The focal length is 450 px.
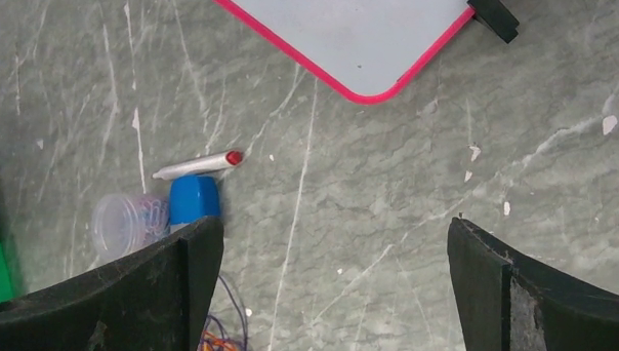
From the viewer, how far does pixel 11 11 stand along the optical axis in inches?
24.23

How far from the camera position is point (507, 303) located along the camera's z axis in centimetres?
8.8

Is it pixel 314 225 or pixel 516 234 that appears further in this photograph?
pixel 314 225

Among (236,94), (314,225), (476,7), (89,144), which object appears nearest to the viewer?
(476,7)

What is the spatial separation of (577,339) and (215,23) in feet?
1.331

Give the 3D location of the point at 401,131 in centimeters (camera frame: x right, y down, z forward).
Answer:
(6.5, -3.1, 30.9)

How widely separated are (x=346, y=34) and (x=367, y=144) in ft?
0.291

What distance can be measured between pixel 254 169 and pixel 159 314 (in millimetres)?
280

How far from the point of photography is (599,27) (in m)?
0.242

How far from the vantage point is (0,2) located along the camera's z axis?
2.075 ft

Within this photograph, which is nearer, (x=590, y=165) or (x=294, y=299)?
(x=590, y=165)

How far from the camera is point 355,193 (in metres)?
0.327

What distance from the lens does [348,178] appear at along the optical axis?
33.1 centimetres

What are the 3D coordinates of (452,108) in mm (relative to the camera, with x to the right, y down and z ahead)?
(95, -45, 289)

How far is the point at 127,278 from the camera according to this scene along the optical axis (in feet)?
0.307

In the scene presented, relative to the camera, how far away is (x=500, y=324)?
0.093 metres

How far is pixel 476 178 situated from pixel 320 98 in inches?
5.31

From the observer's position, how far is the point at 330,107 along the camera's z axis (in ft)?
1.121

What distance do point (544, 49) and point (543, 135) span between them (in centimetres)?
5.3

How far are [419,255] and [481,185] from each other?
63mm

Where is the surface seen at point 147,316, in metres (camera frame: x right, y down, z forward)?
(-0.034, 0.030, 0.098)

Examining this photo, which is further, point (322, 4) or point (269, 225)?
point (269, 225)

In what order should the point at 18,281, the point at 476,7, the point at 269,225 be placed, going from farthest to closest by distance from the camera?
1. the point at 18,281
2. the point at 269,225
3. the point at 476,7
